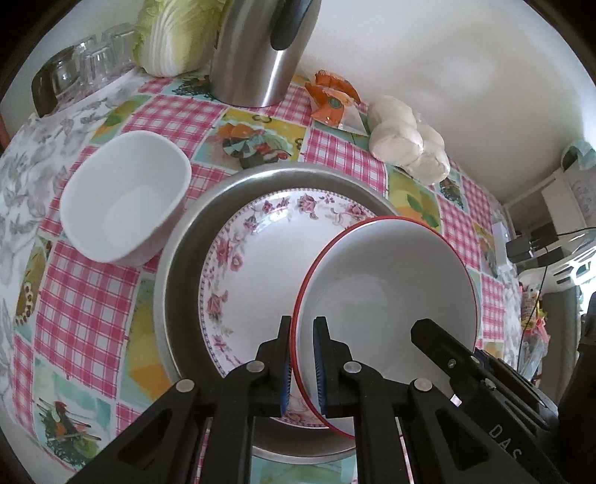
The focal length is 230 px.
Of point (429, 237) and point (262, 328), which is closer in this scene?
point (429, 237)

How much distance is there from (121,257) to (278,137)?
0.231 metres

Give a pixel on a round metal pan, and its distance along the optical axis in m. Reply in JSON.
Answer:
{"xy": [179, 268], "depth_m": 0.125}

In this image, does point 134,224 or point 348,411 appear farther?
point 134,224

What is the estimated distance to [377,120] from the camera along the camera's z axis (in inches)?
11.48

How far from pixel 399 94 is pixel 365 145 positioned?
0.214m

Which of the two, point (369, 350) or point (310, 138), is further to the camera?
point (310, 138)

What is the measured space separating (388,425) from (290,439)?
0.315ft

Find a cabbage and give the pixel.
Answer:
[175, 37]

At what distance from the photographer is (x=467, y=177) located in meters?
0.434

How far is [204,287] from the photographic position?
12.8 cm

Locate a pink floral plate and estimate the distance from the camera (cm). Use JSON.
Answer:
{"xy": [261, 261], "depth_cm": 17.0}

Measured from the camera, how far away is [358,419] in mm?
58

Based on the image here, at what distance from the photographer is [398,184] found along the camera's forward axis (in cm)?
31.0

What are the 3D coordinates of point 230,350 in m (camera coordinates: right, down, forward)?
(-0.045, 0.056, 0.133)

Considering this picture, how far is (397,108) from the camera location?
0.277 m

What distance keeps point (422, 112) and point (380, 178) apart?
29.1cm

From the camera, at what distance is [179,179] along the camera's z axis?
149 millimetres

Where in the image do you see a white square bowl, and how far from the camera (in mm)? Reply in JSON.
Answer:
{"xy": [123, 201], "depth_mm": 172}

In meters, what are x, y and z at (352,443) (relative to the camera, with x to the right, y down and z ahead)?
(0.036, 0.129, 0.123)

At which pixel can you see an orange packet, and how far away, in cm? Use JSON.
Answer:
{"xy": [332, 101], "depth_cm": 26.2}

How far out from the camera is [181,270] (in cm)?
12.5
